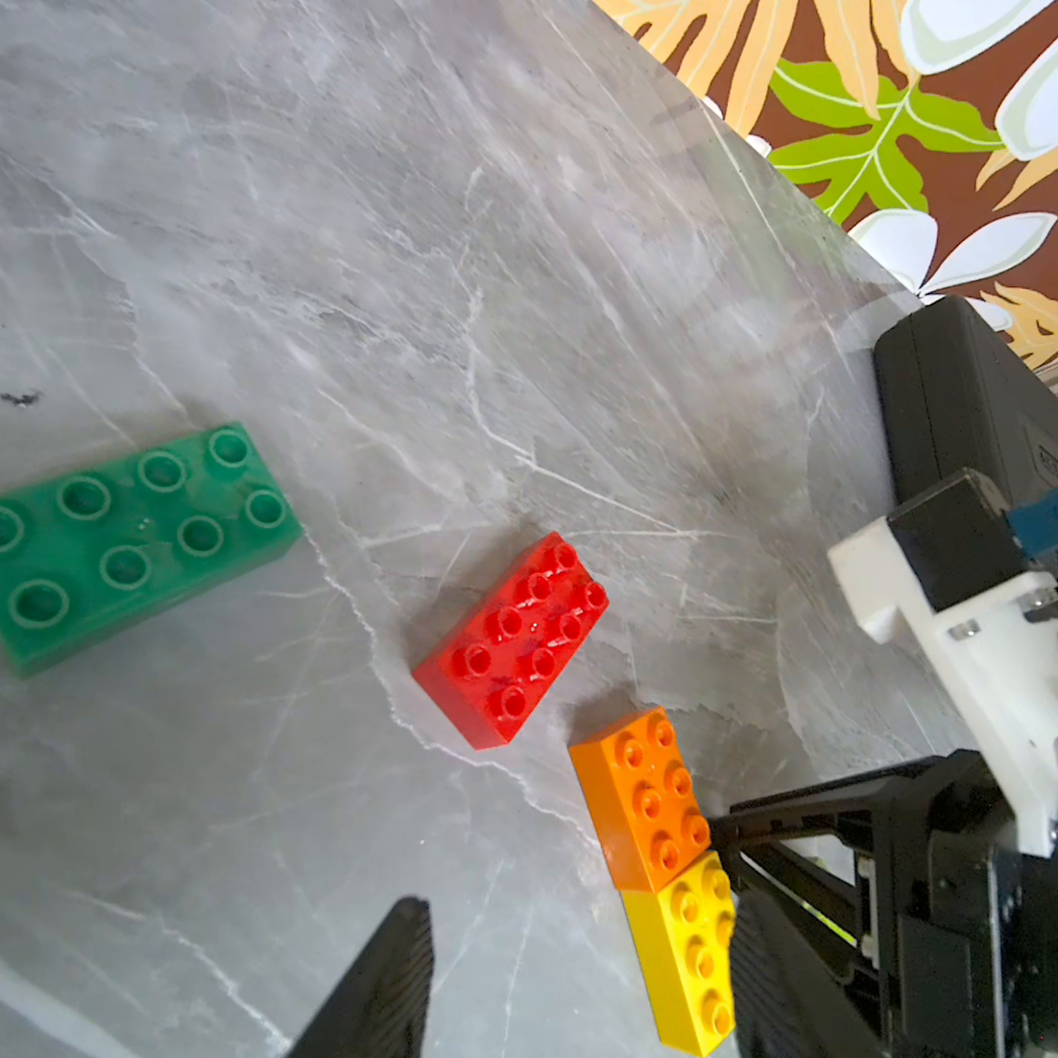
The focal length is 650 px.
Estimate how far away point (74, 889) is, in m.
0.14
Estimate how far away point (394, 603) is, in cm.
20.0
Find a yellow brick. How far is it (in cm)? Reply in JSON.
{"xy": [684, 918], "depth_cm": 20.6}
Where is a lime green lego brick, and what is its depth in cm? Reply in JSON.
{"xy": [88, 549], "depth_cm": 13.9}
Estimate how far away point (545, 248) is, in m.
0.29
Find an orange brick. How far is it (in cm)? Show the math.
Pixel: (632, 774)
Endpoints: (594, 821), (691, 788)
Size in the image = sqrt((691 - 594)^2 + (821 - 788)^2) = 102 px
Physical size: about 3.5 cm
Depth = focal length * physical size / size in the image = 650 * 3.5 / 102 = 22.3 cm
